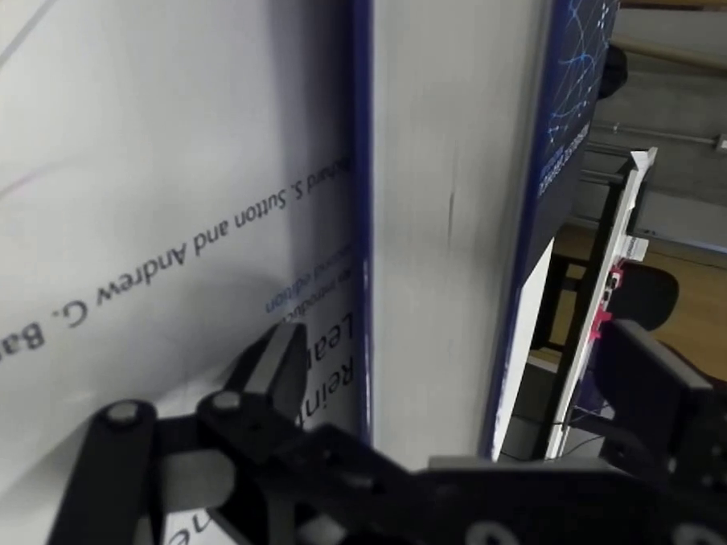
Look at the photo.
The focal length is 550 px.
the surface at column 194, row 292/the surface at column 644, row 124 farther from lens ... The surface at column 644, row 124
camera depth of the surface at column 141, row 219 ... 0.099 m
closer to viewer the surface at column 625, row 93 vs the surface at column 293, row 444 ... The surface at column 293, row 444
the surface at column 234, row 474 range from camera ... 0.106 m
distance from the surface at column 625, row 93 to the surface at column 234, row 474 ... 3.487 m
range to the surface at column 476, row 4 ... 0.094 m
